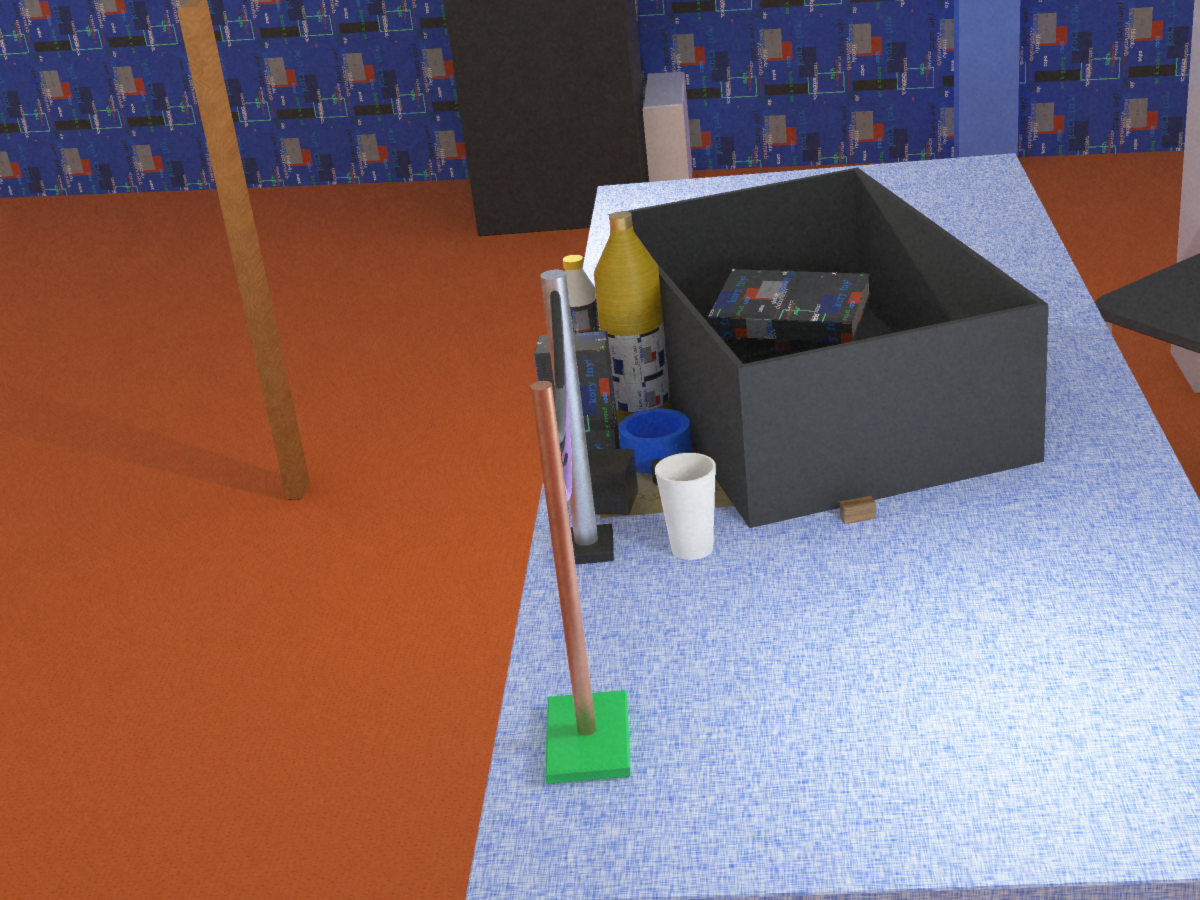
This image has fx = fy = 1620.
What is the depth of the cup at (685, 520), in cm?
195.6
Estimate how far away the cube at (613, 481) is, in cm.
214.3
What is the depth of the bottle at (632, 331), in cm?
225.2
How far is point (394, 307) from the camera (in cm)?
457.0
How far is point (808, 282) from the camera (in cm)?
232.0
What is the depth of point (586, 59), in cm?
472.9
